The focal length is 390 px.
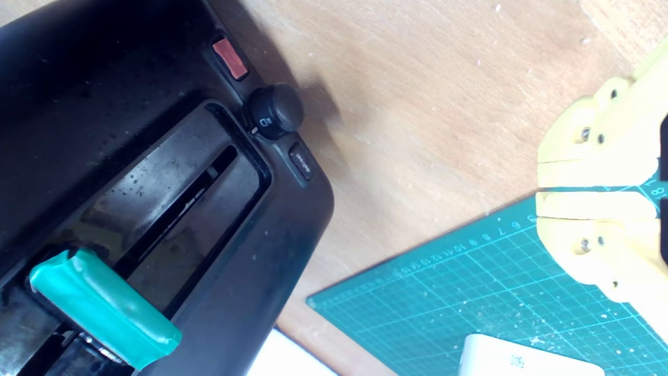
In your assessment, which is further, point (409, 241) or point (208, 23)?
point (409, 241)

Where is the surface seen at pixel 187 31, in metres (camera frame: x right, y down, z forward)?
(-0.085, -0.104, 0.247)

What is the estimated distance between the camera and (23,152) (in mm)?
166

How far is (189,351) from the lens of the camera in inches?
8.40

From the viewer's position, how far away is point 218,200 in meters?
0.241

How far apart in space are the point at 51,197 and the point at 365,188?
262mm

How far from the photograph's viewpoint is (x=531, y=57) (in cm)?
24.3

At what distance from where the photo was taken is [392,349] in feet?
1.837

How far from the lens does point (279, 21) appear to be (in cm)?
30.0

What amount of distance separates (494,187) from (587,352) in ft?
0.757

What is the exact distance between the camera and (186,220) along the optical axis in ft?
0.726

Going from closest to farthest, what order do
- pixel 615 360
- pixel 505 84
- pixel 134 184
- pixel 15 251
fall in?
pixel 15 251 < pixel 134 184 < pixel 505 84 < pixel 615 360

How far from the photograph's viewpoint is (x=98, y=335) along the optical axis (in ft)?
0.544

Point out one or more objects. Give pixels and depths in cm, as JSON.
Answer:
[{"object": "toaster", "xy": [131, 155], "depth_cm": 20.1}]

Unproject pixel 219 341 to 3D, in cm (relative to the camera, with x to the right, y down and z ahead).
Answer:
(-6.1, 8.6, 23.1)

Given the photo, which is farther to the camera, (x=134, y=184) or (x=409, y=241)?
(x=409, y=241)

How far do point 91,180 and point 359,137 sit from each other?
0.706ft

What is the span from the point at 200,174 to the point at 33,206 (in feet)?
0.287
